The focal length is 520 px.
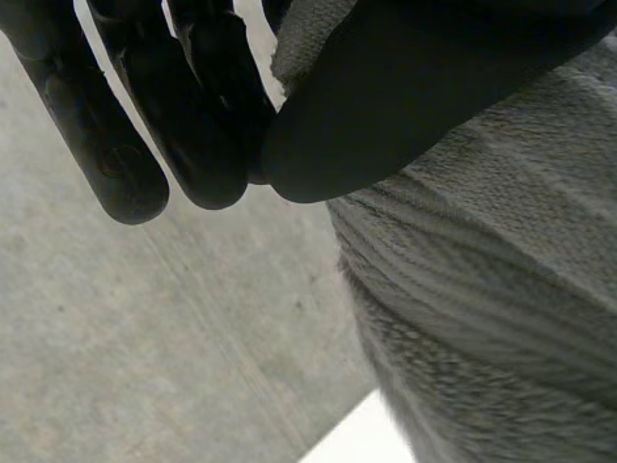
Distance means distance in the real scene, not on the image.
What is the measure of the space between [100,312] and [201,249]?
0.138 metres

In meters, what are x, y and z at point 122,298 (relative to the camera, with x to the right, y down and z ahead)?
(-0.216, 0.077, 0.584)

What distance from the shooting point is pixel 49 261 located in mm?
556

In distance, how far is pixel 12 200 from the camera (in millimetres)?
548

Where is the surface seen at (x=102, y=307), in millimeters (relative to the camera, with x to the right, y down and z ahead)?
(-235, 87, 574)

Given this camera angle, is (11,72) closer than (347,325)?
Yes

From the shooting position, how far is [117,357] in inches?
22.59

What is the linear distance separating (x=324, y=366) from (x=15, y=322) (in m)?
0.373

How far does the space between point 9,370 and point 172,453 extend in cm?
20.1

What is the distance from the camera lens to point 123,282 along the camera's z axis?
58.7cm

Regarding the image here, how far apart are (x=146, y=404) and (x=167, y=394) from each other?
0.084 feet

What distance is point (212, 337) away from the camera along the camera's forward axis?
24.48 inches

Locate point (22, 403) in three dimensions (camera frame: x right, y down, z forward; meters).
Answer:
(-0.303, 0.183, 0.528)

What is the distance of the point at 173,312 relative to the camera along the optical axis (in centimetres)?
60.6

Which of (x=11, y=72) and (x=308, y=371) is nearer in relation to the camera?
(x=11, y=72)

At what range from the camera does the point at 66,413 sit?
0.544 metres

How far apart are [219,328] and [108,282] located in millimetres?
143

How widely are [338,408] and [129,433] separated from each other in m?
0.263

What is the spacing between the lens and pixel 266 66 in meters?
0.701

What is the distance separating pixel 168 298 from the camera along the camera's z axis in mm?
606

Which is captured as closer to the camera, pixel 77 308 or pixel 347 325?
pixel 77 308
